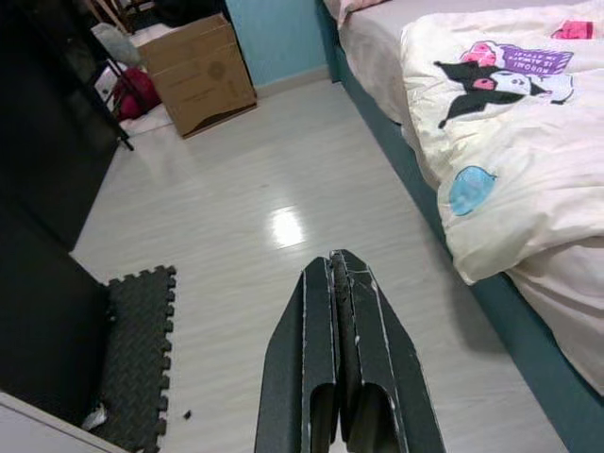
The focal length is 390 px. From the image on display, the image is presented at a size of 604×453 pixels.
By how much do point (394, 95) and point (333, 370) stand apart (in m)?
1.054

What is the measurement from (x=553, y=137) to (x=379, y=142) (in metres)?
0.800

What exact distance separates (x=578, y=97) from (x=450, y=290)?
47.8 centimetres

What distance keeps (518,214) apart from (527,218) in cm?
1.3

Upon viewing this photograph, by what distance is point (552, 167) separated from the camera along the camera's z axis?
0.556 metres

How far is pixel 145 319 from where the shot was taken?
3.498ft

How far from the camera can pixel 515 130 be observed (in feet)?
2.039

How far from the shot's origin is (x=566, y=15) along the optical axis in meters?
0.773

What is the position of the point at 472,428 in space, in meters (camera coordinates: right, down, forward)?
(0.309, 0.380, 0.737)

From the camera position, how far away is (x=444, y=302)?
0.913m

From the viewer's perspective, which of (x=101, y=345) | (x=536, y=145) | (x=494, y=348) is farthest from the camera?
(x=101, y=345)

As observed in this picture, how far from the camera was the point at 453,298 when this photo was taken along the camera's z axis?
35.95 inches

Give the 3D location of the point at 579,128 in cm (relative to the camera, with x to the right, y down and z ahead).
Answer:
(41.0, -15.2, 58.9)

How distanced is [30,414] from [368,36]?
1.199 m

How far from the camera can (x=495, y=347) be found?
32.40 inches

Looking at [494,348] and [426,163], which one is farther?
[494,348]

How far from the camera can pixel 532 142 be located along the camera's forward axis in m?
0.596

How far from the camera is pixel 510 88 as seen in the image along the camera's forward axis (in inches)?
26.99

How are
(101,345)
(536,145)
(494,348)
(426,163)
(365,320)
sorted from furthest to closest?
(101,345) > (494,348) > (426,163) > (536,145) > (365,320)

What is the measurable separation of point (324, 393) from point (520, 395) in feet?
2.791

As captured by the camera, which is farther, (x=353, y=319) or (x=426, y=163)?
(x=426, y=163)

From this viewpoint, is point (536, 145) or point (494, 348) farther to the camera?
point (494, 348)

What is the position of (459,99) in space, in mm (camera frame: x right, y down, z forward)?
(275, -237, 709)
